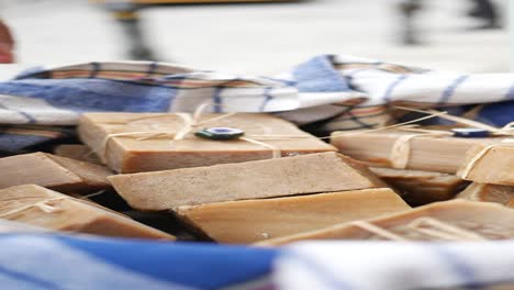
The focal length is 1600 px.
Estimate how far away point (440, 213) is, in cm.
42.6
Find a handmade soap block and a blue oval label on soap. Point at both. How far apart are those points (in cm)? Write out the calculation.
Handmade soap block: at (243, 180), depth ≈ 50.8 cm
Blue oval label on soap: at (220, 133), depth ≈ 56.3 cm
Difference across the image ≈ 1.8 cm
Depth difference = 56.3 − 50.8 = 5.5 cm
Straight-line distance = √(difference across the image² + depth difference²) = √(1.8² + 5.5²) = 5.8 cm
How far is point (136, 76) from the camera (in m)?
0.62
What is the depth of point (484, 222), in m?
0.43
